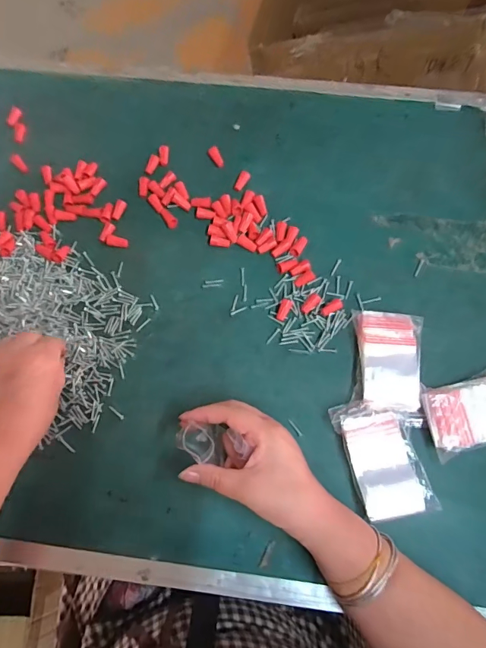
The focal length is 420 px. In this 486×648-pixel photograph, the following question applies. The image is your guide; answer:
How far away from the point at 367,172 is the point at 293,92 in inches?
6.01

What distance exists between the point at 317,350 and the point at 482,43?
790 millimetres

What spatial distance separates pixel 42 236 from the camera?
48.5 centimetres

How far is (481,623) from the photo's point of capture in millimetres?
312

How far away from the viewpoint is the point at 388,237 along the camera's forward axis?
0.490 meters

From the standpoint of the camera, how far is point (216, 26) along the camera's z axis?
64.57 inches

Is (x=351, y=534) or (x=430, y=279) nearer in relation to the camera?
(x=351, y=534)

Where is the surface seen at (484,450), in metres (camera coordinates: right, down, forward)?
(0.225, 0.119, 0.395)

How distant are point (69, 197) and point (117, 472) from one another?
0.321 m

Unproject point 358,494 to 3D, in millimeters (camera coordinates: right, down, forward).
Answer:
(105, 158, 380)

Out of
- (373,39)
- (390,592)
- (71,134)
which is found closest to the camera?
(390,592)

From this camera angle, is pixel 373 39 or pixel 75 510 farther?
pixel 373 39

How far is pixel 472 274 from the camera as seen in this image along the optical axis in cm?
47.6

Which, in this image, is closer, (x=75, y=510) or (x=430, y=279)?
(x=75, y=510)

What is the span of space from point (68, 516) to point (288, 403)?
236 mm

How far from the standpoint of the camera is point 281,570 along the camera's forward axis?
1.193 ft

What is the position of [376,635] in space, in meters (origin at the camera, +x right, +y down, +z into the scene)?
(0.103, 0.241, 0.310)

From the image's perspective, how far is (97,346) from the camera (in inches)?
17.26

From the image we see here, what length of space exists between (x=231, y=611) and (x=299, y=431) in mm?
193

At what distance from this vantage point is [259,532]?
1.233 ft

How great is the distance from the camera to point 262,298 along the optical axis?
1.510ft

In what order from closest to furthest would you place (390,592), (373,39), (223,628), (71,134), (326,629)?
(390,592) → (223,628) → (326,629) → (71,134) → (373,39)

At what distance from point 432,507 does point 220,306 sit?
0.918 ft
